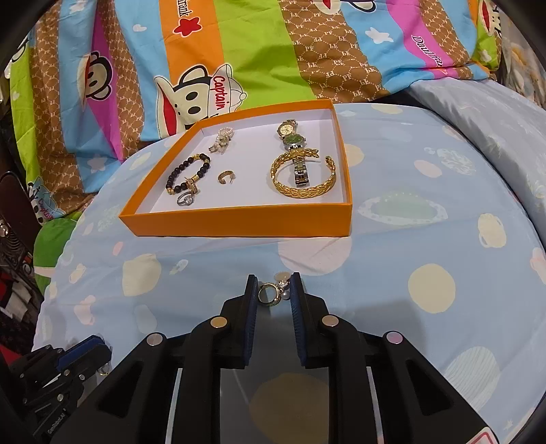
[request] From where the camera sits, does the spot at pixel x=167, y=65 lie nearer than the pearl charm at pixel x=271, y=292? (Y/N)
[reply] N
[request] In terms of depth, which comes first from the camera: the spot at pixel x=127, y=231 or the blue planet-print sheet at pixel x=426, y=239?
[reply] The blue planet-print sheet at pixel x=426, y=239
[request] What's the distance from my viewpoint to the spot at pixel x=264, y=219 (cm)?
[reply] 13.6 cm
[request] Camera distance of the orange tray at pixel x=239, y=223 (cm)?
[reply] 14.4 cm
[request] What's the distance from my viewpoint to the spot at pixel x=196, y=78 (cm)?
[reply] 35.2 cm
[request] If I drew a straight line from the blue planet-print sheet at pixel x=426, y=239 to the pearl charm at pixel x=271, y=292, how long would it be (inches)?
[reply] 4.4 in
